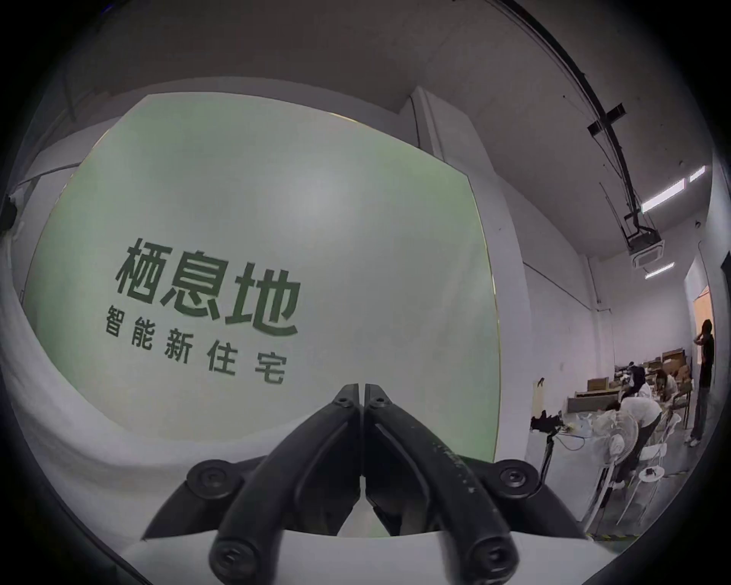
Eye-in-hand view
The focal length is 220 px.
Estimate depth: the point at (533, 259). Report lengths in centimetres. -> approximately 312.5 cm
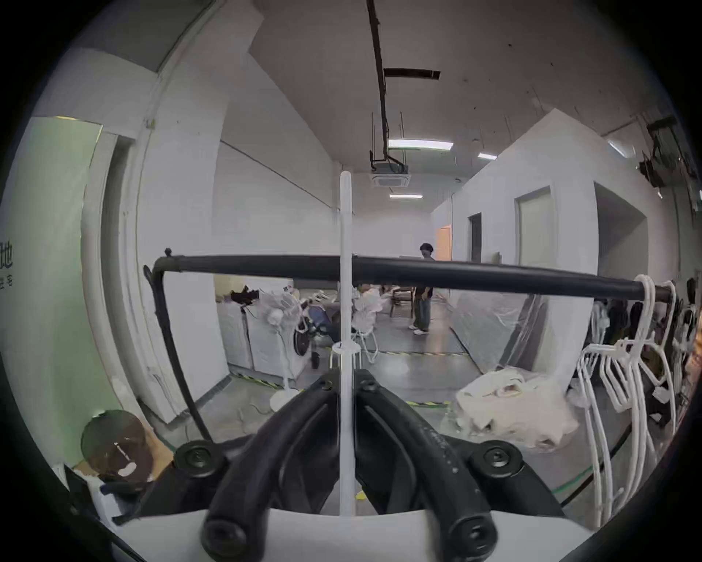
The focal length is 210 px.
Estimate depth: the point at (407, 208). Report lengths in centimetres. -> approximately 644.1 cm
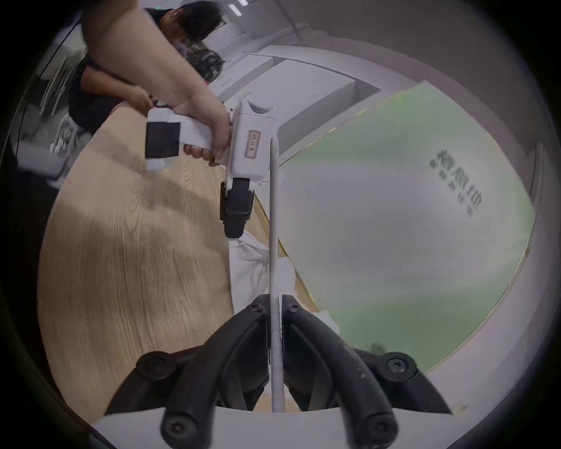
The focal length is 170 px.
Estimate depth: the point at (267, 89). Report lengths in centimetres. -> approximately 205.3 cm
